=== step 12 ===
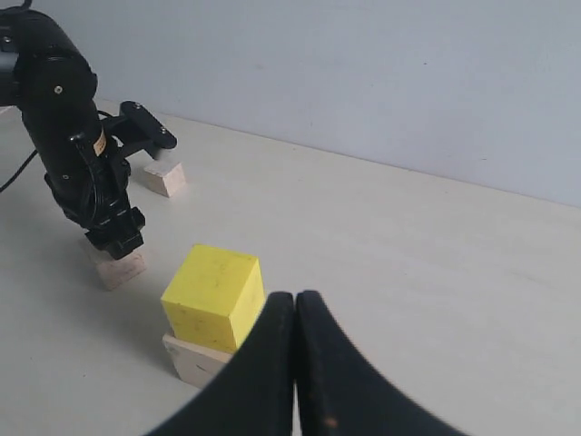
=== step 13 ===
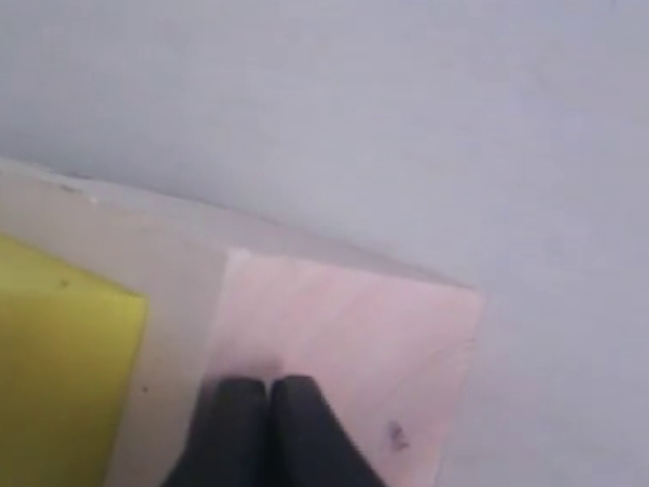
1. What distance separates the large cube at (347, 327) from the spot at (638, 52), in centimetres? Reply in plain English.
Around 8.1 cm.
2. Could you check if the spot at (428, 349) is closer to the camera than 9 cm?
No.
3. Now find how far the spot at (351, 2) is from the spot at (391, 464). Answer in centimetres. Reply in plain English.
11.3 cm
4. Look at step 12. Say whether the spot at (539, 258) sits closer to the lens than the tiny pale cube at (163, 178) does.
Yes.
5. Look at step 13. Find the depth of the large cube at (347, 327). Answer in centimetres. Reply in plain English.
It's about 14.1 cm away.
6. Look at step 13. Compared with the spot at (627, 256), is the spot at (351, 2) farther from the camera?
Yes.
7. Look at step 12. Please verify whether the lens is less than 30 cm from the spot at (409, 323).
No.
